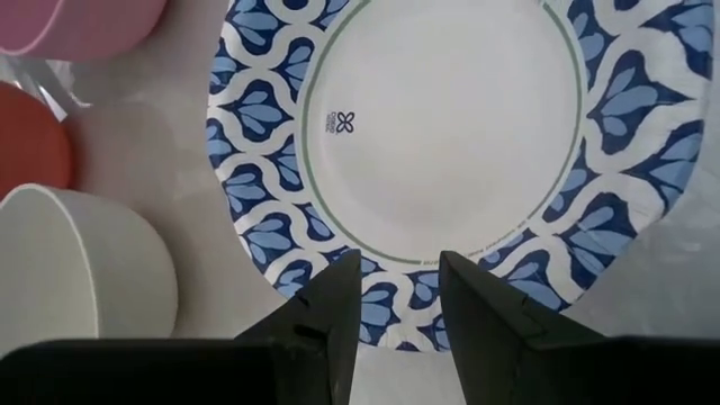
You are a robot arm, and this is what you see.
Relative to the gripper, the orange bowl at x=36, y=161 is on the left.
The correct sideways move for the gripper to line up with the pink bowl at x=69, y=29 is to the left.
The pink bowl at x=69, y=29 is the target; the vertical direction the orange bowl at x=36, y=161 needs to travel in the image is up.
